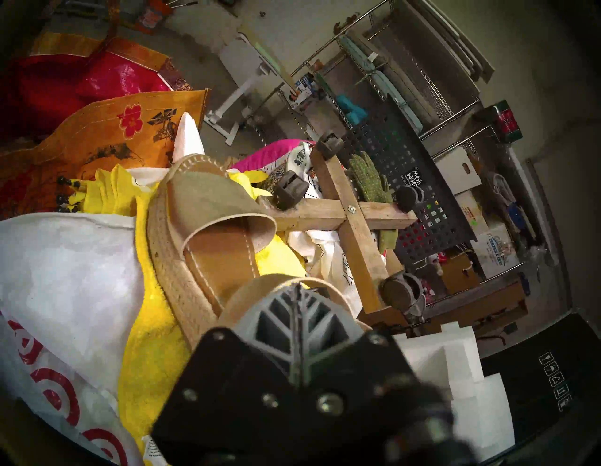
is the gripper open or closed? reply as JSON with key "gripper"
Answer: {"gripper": "closed"}
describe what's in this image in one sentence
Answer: A wrist camera view of a gripper over a tan sandal, with colorful bags, yellow fabric, a crossed wooden frame and a metal storage rack around it in a cluttered room.
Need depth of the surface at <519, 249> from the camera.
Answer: 1.65 m
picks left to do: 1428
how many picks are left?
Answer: 1428 picks
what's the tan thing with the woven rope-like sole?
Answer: It's an espadrille-style sandal.
